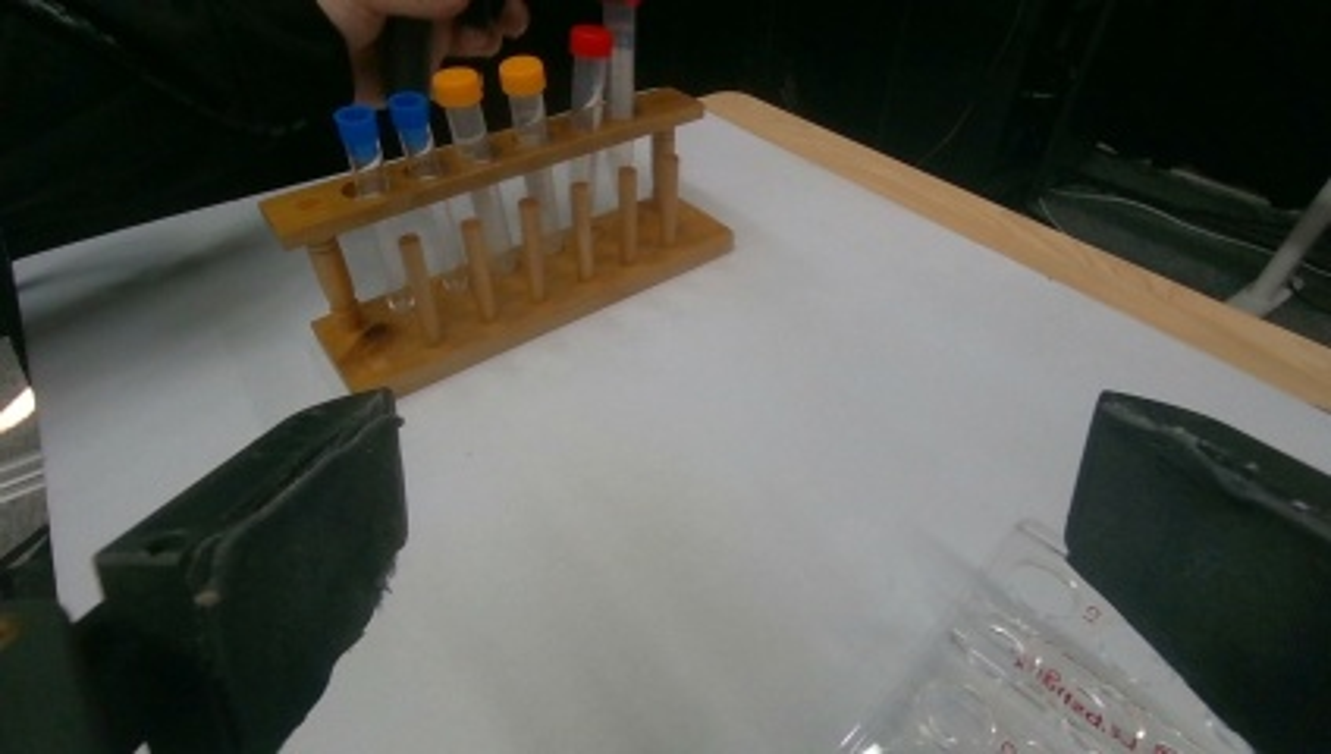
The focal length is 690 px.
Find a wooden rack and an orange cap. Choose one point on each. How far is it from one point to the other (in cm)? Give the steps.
Wooden rack: at (645, 243), depth ≈ 41.3 cm
Orange cap: at (456, 86), depth ≈ 31.2 cm
Offset across the image ≈ 9.9 cm
Depth offset = 41.3 − 31.2 = 10.1 cm
Straight-line distance = √(offset across the image² + depth offset²) = √(9.9² + 10.1²) = 14.1 cm
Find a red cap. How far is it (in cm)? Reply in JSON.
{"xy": [588, 39], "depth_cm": 33.8}
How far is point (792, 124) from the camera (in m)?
0.637
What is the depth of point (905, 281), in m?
0.413
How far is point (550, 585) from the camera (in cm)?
26.0
